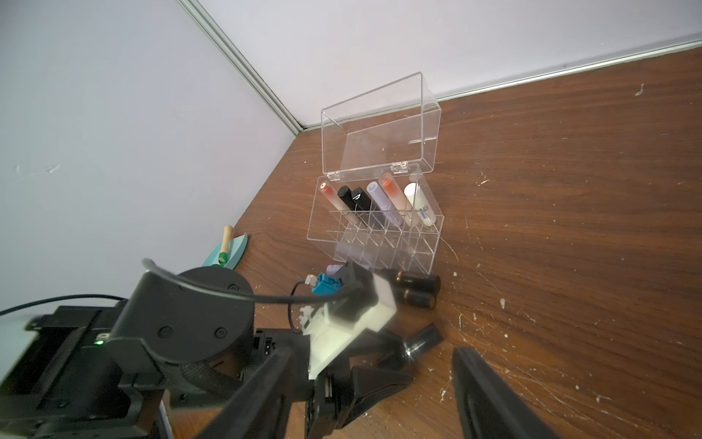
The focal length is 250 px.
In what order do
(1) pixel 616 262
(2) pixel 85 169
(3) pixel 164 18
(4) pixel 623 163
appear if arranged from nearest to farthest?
(1) pixel 616 262
(4) pixel 623 163
(2) pixel 85 169
(3) pixel 164 18

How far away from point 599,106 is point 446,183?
21.1 centimetres

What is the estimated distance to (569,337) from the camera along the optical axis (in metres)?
0.219

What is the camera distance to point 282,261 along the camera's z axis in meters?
0.511

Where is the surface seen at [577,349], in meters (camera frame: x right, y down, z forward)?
(0.186, 0.105, 0.212)

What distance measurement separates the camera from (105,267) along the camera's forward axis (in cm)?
56.1

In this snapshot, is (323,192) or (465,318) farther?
(323,192)

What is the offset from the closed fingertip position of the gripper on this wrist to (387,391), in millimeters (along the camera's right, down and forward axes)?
(24, 106, 144)

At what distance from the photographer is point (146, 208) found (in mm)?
608

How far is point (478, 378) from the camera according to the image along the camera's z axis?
0.075 meters

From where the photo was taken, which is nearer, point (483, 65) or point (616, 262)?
point (616, 262)

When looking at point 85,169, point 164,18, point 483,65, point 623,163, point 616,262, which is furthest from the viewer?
point 164,18

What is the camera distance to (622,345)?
199mm

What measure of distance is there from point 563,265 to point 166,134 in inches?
33.10

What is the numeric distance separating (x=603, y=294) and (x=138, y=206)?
0.858 m

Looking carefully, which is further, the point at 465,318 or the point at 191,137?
the point at 191,137

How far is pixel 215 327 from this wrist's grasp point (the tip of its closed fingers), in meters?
0.100

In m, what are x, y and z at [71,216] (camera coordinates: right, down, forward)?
(-0.617, -0.005, 0.519)

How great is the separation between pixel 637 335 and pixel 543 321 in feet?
0.202

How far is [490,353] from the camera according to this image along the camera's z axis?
242mm

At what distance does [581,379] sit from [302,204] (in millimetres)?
537

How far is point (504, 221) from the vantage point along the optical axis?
12.09 inches

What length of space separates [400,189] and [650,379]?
26.6 cm

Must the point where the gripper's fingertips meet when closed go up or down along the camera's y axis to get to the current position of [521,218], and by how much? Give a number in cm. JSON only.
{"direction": "up", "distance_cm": 5.1}

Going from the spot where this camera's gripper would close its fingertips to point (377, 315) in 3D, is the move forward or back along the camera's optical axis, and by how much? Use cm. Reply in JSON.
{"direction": "forward", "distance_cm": 9.2}

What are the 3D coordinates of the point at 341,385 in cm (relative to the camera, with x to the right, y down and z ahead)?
(-1.8, 13.4, 21.1)

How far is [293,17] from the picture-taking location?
0.549 metres
